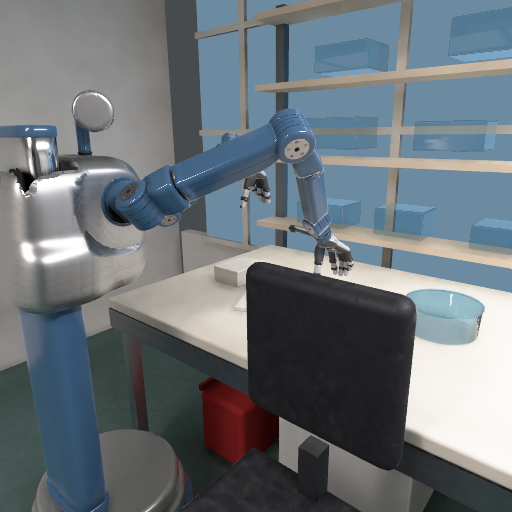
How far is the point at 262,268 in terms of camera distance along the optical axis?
109.6 cm

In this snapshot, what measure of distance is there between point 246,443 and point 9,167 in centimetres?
152.2

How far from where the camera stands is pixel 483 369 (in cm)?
128.6

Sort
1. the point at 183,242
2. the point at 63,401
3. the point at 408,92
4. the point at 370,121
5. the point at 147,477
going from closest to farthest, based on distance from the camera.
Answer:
the point at 63,401, the point at 147,477, the point at 408,92, the point at 370,121, the point at 183,242

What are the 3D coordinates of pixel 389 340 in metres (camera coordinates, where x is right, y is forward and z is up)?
(0.280, 0.884, -0.177)

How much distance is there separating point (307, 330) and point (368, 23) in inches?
76.64

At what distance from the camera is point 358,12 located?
7.476 feet

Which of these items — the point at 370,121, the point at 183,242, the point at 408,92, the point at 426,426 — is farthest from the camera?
the point at 183,242

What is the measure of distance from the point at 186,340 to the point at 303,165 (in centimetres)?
78.3

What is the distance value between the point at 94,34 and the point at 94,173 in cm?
232.9

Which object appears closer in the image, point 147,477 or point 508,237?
point 147,477

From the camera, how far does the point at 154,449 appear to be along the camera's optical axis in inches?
68.62

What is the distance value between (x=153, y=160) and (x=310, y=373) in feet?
9.516

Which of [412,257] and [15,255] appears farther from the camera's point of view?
[412,257]

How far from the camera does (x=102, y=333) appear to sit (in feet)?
11.204

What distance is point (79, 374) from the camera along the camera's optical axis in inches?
50.96

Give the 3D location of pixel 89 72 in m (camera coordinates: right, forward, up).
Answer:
(-1.185, 3.001, 1.307)

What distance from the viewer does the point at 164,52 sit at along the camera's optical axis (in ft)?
11.289

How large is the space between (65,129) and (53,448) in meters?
2.264

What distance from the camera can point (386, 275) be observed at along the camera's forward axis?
2127 mm

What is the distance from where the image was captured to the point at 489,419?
106.4 cm

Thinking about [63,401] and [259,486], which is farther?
[63,401]

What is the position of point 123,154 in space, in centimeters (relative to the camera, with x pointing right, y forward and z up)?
(-104.3, 331.8, 79.9)
